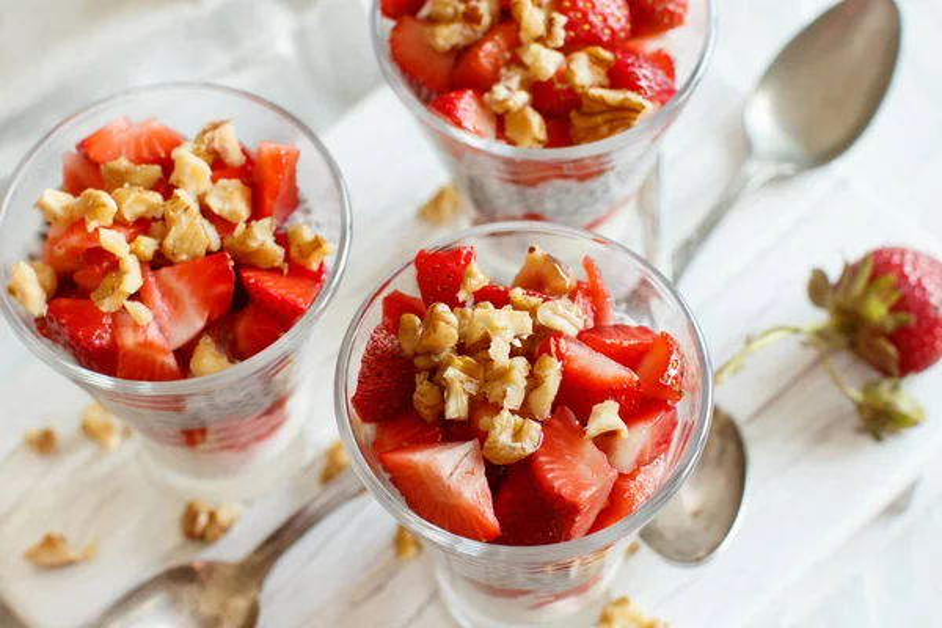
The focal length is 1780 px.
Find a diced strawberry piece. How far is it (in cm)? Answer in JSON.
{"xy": [554, 487], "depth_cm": 36.8}
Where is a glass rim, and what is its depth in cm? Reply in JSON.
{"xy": [536, 550], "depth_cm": 37.0}
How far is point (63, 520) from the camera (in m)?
0.460
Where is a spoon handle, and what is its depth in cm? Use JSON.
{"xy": [303, 522], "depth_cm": 44.3}
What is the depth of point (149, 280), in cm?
41.2
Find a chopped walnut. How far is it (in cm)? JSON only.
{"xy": [606, 113], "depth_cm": 43.4}
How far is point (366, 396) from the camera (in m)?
0.392
